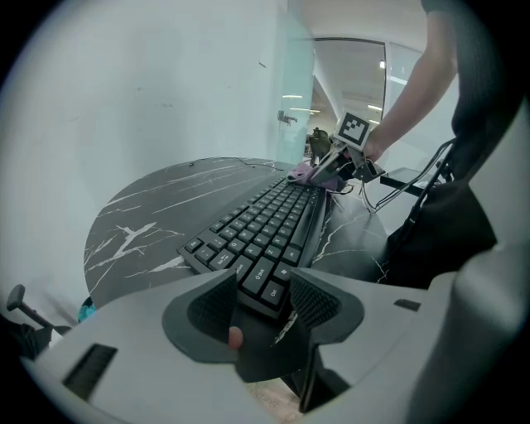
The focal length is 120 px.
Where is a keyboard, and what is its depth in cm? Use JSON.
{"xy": [269, 232], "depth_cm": 15.9}
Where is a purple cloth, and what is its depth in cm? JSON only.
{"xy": [301, 175], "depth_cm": 31.2}
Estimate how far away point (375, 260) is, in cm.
14.9
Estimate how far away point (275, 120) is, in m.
0.967
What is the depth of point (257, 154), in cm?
97.3
